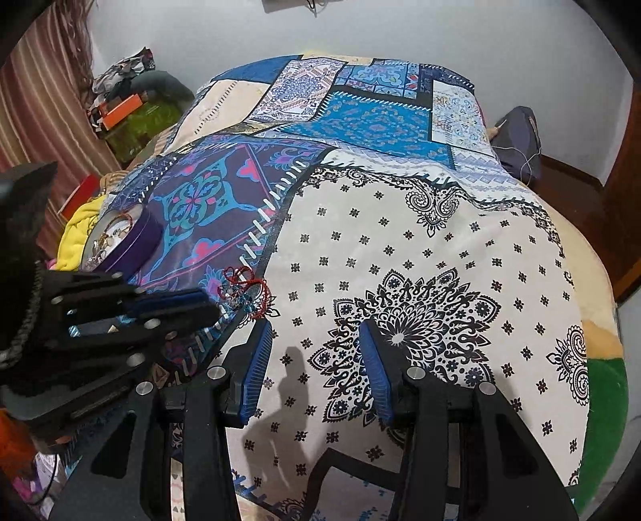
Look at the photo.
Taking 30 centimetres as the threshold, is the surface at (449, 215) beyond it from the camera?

Nope

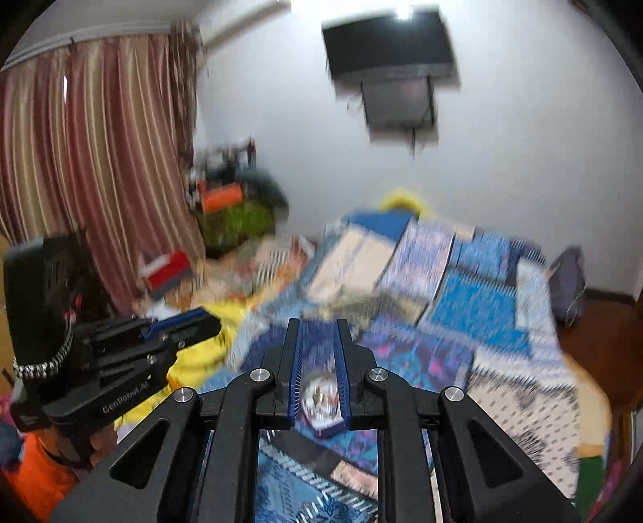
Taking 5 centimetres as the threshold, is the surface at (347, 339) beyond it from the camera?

Yep

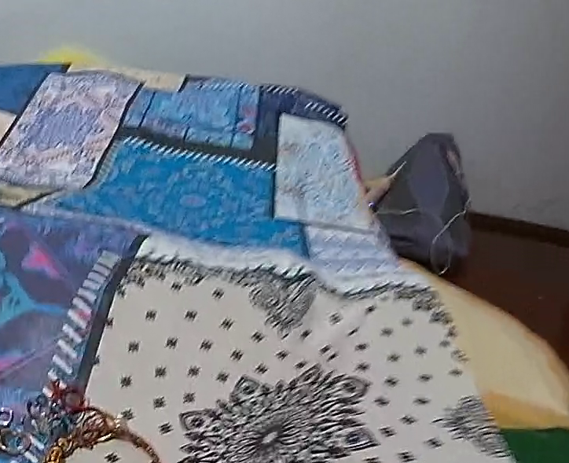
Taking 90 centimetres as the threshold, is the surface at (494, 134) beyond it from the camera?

Yep

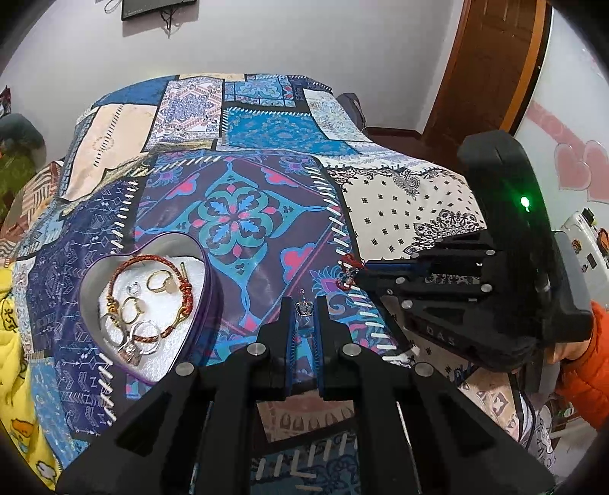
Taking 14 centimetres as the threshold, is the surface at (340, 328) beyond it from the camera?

Nope

